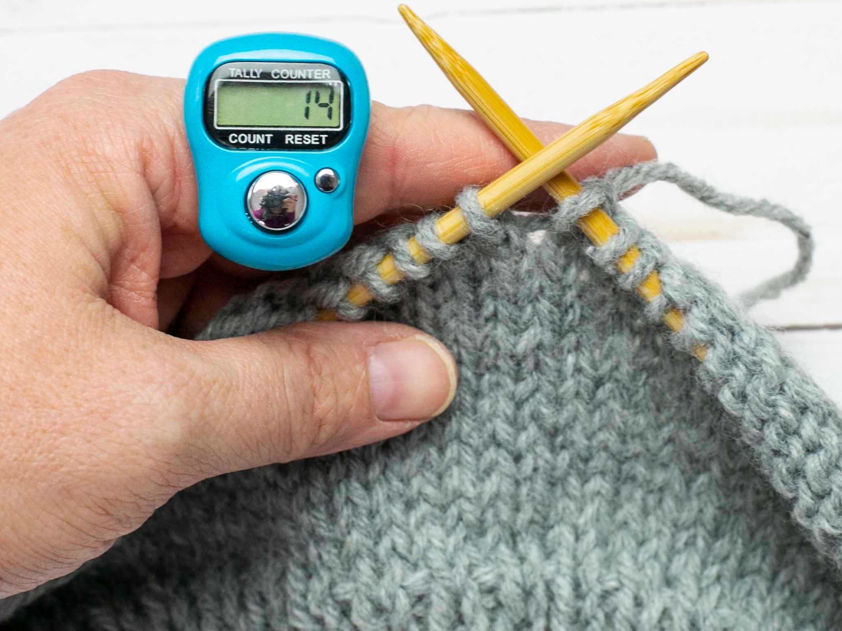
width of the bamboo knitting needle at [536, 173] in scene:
5 millimetres.
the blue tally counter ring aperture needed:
30 millimetres.
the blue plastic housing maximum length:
41 millimetres.
